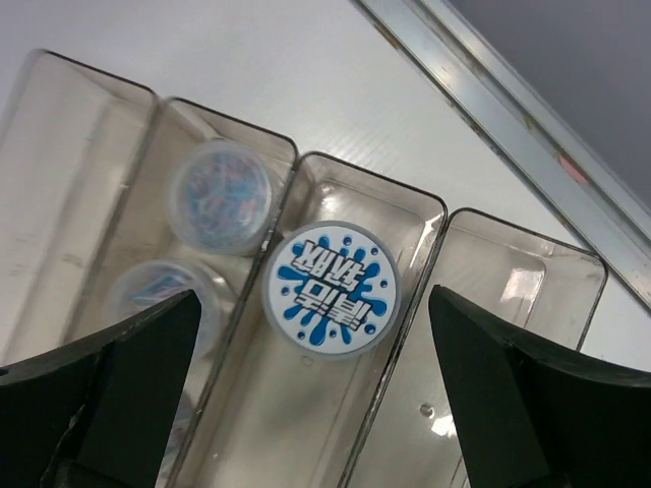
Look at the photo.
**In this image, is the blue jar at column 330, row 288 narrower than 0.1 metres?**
Yes

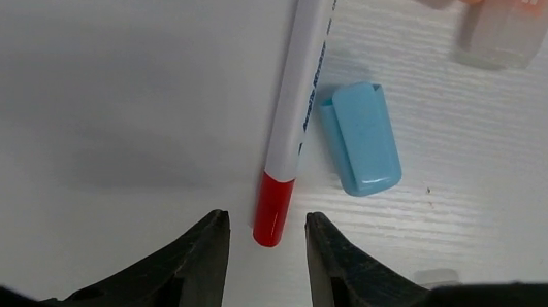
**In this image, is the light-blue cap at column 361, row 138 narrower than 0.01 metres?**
No

